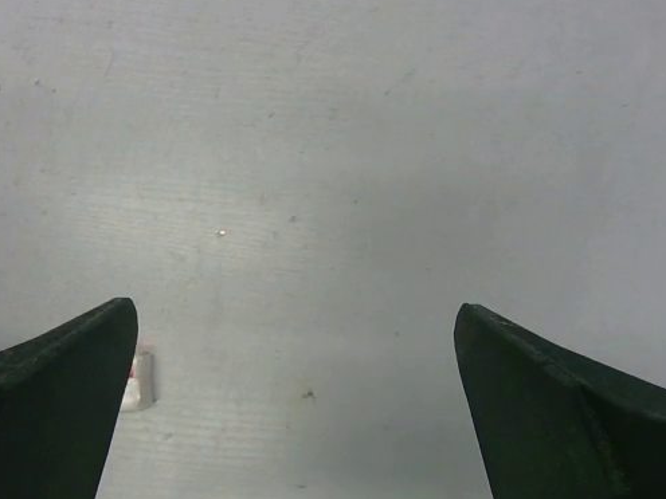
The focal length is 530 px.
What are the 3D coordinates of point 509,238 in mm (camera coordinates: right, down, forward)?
(103, -7, 315)

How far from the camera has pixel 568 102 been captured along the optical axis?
0.326 meters

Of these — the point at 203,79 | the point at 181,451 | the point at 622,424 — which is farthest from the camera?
the point at 203,79

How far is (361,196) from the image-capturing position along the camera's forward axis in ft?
1.025

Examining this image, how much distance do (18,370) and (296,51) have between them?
273 millimetres

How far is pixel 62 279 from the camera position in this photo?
11.68 inches

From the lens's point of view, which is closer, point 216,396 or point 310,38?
point 216,396

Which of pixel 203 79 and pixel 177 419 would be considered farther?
pixel 203 79

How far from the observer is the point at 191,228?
0.304m

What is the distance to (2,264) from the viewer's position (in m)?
0.295

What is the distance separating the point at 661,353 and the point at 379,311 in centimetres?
16.5

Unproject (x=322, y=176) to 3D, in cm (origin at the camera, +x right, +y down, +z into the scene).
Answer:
(-0.6, -4.3, 31.2)

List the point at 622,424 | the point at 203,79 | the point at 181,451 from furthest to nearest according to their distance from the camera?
the point at 203,79
the point at 181,451
the point at 622,424

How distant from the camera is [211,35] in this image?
31.7 centimetres

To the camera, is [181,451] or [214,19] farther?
[214,19]

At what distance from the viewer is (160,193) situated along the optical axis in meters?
0.305

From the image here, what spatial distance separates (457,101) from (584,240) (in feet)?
0.367

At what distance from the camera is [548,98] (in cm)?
32.6

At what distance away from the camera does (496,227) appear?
0.315 metres

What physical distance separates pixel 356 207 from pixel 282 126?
0.214 feet

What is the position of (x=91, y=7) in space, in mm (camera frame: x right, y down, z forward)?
(-148, -149, 314)

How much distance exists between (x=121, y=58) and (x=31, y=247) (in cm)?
12.5

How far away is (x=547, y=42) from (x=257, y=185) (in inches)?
7.84
